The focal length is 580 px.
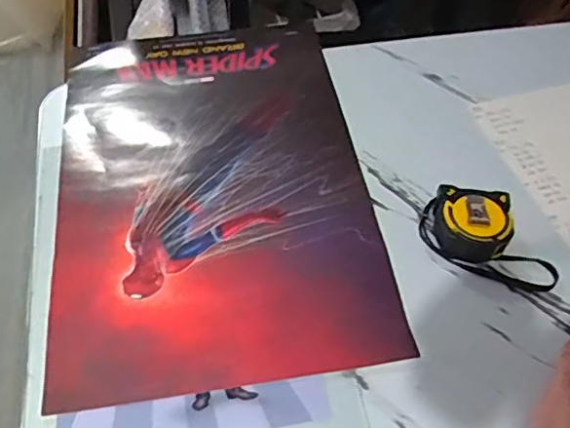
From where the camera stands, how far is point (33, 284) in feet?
1.68

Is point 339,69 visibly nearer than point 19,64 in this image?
Yes

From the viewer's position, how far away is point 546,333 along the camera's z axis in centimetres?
50.0

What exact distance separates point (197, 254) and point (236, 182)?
0.303 ft

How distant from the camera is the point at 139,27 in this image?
1024 mm

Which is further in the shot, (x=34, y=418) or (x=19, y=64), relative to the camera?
(x=19, y=64)

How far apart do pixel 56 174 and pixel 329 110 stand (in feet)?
0.98

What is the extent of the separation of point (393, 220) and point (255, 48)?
0.29 metres

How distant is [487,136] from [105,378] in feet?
1.50

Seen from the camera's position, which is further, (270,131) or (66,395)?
(270,131)

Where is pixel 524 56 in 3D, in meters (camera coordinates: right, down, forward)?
(0.327, -0.216, 0.791)

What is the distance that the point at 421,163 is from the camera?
599mm

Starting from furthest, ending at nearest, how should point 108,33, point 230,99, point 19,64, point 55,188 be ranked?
point 19,64, point 108,33, point 230,99, point 55,188

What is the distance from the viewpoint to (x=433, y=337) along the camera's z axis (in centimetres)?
49.1

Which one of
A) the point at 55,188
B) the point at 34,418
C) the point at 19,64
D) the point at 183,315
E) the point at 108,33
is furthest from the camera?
the point at 19,64

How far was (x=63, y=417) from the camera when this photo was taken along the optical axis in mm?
440

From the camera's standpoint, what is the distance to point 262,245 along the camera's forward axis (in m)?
0.54

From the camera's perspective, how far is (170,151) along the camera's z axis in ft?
1.96

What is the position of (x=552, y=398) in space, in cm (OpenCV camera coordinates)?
(21.0, 14.4, 45.3)

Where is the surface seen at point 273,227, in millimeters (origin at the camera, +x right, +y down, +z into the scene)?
(-11, 13, 549)

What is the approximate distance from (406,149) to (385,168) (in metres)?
0.03

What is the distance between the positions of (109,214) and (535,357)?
1.326ft

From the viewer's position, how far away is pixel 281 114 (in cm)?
62.7
